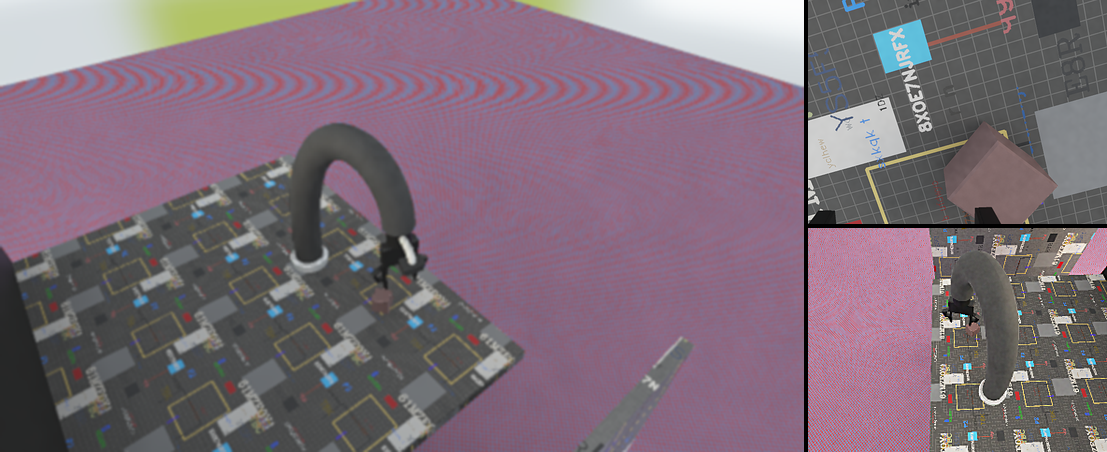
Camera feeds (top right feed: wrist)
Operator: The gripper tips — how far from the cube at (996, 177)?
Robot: 4.7 cm.
